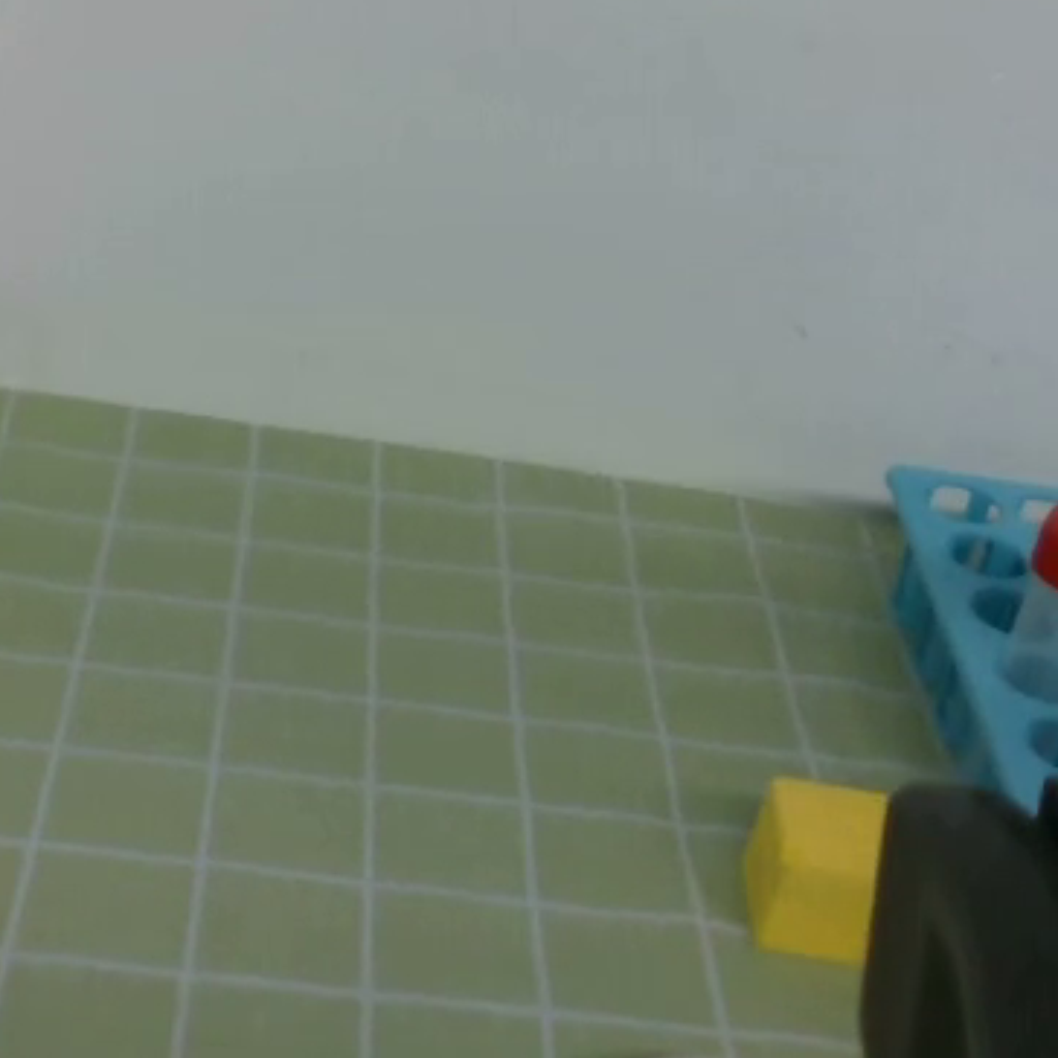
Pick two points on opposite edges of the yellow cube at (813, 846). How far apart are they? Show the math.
Physical size ≈ 4.8 cm
Edge pixels: (799, 950), (822, 786)
Apparent size = √((822 - 799)² + (950 - 786)²) = 166 px
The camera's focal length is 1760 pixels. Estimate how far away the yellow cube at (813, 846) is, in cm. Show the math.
Depth = focal length · physical size / apparent size = 1760 · 4.8 / 166 = 50.9 cm
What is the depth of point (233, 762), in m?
0.56
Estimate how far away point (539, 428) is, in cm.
73.2
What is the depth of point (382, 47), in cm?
65.2
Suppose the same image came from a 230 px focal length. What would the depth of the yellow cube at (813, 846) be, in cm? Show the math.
Depth = focal length · physical size / apparent size = 230 · 4.8 / 166 = 6.7 cm
